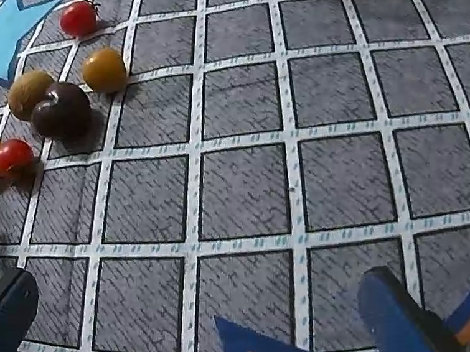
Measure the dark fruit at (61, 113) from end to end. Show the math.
Physical span: about 2.7 cm
Edge pixels: (56, 139), (69, 83)
Span in the image = sqrt((69 - 56)^2 + (139 - 83)^2) = 57 px
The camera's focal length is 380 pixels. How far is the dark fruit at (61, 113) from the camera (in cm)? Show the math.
Distance from the camera = focal length * physical span / span in the image = 380 * 2.7 / 57 = 18.0 cm
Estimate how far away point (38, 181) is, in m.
0.174
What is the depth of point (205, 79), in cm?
17.4
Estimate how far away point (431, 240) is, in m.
0.115
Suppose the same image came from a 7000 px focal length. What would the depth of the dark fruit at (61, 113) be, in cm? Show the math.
Distance from the camera = focal length * physical span / span in the image = 7000 * 2.7 / 57 = 331.6 cm
